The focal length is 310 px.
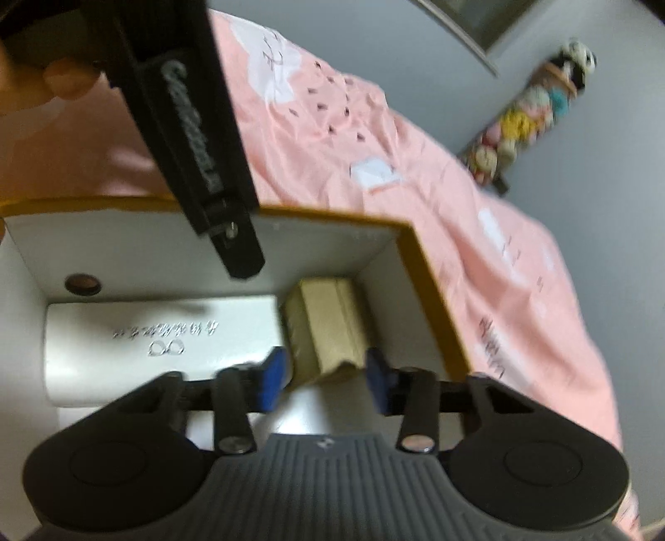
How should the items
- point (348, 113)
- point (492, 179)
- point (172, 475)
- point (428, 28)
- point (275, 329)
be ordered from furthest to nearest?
point (492, 179), point (428, 28), point (348, 113), point (275, 329), point (172, 475)

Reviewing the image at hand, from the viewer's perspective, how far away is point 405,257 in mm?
171

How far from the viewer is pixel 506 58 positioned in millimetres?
1133

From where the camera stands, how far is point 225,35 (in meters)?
0.227

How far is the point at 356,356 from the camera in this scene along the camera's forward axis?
18.2 cm

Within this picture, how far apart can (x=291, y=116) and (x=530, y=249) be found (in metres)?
0.637

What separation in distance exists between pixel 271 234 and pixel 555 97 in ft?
6.344

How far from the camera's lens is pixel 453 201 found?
1.345 feet

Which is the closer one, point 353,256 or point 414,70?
point 353,256

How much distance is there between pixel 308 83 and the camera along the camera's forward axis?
1.242 ft

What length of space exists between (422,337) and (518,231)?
652 mm

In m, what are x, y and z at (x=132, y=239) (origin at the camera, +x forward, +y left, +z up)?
(0.123, 0.091, 0.019)

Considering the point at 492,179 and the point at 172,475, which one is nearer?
the point at 172,475

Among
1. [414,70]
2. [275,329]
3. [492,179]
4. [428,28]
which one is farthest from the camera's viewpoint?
[492,179]

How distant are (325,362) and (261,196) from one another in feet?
0.409

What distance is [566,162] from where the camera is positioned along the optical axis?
1306 millimetres

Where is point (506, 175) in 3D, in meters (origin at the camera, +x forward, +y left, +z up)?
(1.673, -1.138, 0.674)

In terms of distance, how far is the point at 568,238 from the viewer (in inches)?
52.99

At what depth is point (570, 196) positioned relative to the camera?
131.7cm

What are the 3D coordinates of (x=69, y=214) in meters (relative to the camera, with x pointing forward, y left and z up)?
(0.094, 0.108, 0.028)

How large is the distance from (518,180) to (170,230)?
2024mm

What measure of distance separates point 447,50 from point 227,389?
1624mm

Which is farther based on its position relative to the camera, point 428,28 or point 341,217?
point 428,28
